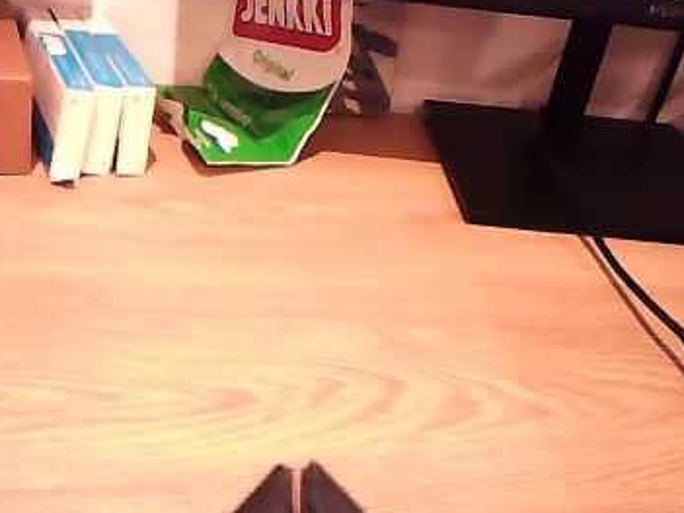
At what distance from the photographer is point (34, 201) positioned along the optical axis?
44.8cm

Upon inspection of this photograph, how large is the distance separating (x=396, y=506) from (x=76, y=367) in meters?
0.134

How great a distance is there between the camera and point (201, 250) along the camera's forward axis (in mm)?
432

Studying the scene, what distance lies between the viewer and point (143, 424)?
1.033 feet

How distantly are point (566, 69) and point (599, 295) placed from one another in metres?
0.212

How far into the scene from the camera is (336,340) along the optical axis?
38.3 cm

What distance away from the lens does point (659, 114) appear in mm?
681

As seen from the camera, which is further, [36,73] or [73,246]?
[36,73]

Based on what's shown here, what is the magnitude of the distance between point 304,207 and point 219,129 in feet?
0.275

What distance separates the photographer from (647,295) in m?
0.440

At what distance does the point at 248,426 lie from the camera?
1.062 feet

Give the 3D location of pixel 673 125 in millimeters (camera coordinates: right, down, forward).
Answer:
(242, -95, 678)

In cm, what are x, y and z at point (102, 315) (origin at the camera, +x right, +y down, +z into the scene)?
(-10.3, 2.5, 37.1)

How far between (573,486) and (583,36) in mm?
359

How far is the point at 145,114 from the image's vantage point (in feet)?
1.573

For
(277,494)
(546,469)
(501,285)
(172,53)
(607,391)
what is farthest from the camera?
(172,53)

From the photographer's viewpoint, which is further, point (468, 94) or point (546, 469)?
point (468, 94)
